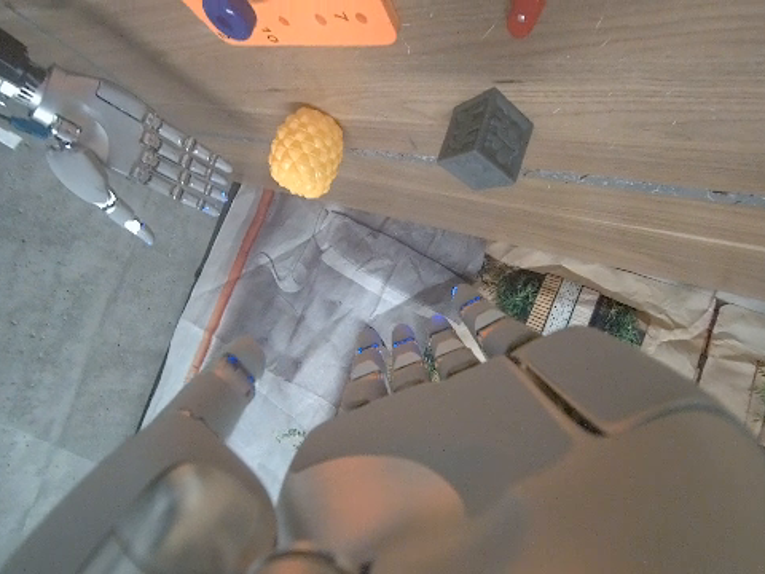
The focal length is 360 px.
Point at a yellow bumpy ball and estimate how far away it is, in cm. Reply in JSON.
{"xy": [305, 158], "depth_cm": 41.6}
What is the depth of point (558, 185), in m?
0.396
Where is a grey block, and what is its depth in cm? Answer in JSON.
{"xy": [490, 133], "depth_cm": 29.4}
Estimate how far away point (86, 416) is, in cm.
90.1
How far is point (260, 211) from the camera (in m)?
0.949
